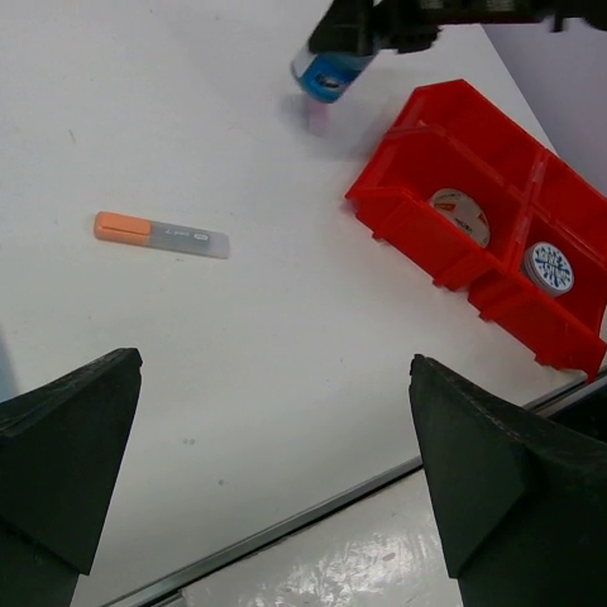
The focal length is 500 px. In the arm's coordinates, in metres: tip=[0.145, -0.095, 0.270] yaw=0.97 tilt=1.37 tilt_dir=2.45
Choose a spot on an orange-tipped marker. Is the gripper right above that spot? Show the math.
Orange-tipped marker: at (113, 226)
Going straight down, the gripper lands at: (136, 475)
Error right in the image ≈ -0.051 m
Error up in the image ≈ 0.193 m
Image right, in the arm's axes = (cos(yaw), sin(yaw)) = (cos(0.97), sin(0.97)) = (0.565, 0.825)
Image up, in the arm's axes = (-sin(yaw), cos(yaw)) = (-0.825, 0.565)
Move = error right × image right + error up × image up = -0.051 × (0.565, 0.825) + 0.193 × (-0.825, 0.565) = (-0.188, 0.067) m
New position = tip + move = (0.145, -0.095) + (-0.188, 0.067) = (-0.043, -0.028) m
Length of the move = √((-0.188)² + 0.067²) = 0.200 m
Lined up (within 0.02 m)? 0.200 ≥ 0.02, so no
